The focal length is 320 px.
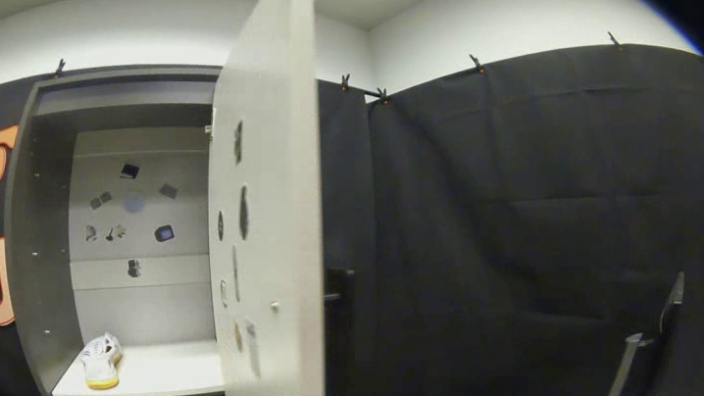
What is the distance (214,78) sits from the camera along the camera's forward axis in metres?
0.52

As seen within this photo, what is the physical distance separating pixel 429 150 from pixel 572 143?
0.56 meters

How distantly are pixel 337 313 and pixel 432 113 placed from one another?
987 millimetres

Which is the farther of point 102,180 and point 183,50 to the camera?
point 183,50

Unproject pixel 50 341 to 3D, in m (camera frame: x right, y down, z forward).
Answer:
(-0.541, 0.251, 0.325)

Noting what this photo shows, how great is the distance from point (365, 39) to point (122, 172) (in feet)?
6.61

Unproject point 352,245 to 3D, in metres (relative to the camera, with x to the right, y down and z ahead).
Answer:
(0.003, 0.216, 1.268)

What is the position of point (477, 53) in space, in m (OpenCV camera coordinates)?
(0.602, -0.829, 1.308)

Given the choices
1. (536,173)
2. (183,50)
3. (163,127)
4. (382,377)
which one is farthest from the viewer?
(183,50)

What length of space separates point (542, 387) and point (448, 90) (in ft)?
4.09

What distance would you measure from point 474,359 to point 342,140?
109.8 centimetres

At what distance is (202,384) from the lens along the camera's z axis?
1.343 ft

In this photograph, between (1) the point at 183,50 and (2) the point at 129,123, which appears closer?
(2) the point at 129,123

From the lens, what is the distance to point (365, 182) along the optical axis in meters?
1.37

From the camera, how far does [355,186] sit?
4.393 feet

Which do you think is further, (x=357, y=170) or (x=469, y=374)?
(x=357, y=170)

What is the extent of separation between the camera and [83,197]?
0.59 meters

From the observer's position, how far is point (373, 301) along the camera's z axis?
125.8 cm

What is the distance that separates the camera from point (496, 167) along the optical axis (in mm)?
1007

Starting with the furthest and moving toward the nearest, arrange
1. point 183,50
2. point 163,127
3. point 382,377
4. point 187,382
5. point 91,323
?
point 183,50 → point 382,377 → point 163,127 → point 91,323 → point 187,382

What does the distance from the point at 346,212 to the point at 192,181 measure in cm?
66.5

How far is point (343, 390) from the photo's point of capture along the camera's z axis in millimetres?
1083

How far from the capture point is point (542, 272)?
82.9 centimetres
